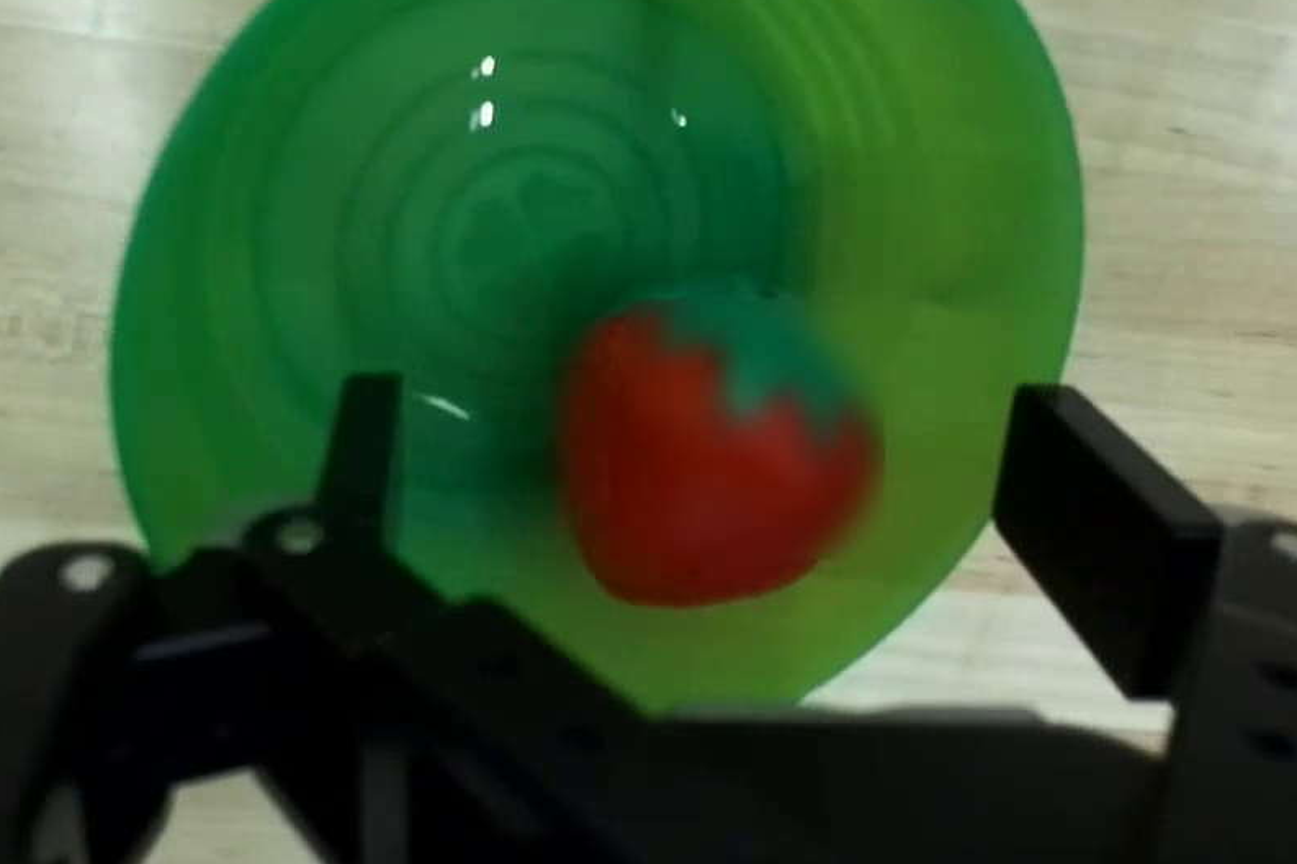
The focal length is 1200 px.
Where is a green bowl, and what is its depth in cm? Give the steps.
Pixel: (655, 61)
Opposite edges: (181, 120), (1061, 369)
Span in the image = √((1061 - 181)² + (369 - 120)²) = 915 px
Physical span ≈ 14.8 cm
Depth = focal length × physical span / span in the image = 1200 × 14.8 / 915 = 19.4 cm
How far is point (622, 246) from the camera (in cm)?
18.9
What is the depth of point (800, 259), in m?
0.192
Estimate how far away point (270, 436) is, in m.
0.189
